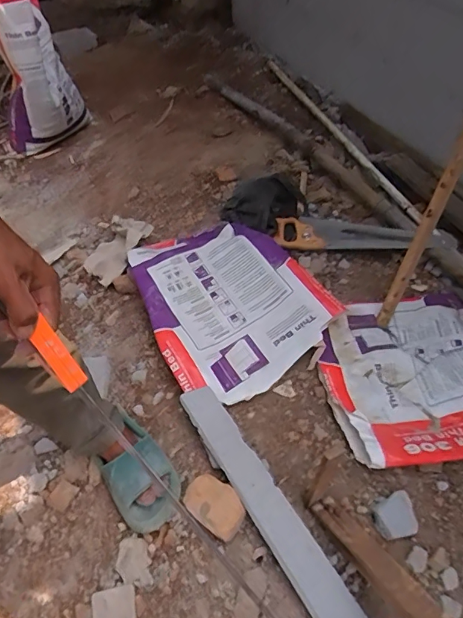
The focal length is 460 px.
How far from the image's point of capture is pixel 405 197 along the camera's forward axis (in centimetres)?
133.0

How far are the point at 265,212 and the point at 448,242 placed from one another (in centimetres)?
49.6

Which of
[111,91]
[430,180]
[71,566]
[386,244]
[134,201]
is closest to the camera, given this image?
[71,566]

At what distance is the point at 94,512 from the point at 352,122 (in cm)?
145.9

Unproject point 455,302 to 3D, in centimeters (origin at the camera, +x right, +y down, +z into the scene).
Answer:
(54.8, -1.7, 112.4)

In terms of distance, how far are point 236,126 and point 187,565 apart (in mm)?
1461

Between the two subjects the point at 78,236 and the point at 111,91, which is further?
the point at 111,91

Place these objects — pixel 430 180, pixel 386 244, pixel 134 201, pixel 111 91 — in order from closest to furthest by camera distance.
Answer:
pixel 386 244, pixel 430 180, pixel 134 201, pixel 111 91

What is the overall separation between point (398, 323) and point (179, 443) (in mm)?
598

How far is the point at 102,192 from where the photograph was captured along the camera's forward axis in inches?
61.17

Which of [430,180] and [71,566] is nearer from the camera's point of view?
[71,566]

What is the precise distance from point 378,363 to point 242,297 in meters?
0.364

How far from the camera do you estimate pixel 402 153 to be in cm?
145.7

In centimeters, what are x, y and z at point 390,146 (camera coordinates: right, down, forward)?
(52.4, -53.4, 151.0)

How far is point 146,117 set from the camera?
1872mm

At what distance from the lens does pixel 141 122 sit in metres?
1.807

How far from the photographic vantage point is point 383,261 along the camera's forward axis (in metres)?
1.275

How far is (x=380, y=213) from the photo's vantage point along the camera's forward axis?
1319mm

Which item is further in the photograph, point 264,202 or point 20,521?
point 264,202

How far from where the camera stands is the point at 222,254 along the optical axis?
1218 millimetres

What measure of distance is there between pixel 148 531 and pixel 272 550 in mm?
229

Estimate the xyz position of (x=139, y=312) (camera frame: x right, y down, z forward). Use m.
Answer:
(-0.243, 0.010, 1.212)

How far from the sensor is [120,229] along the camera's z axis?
1351 mm
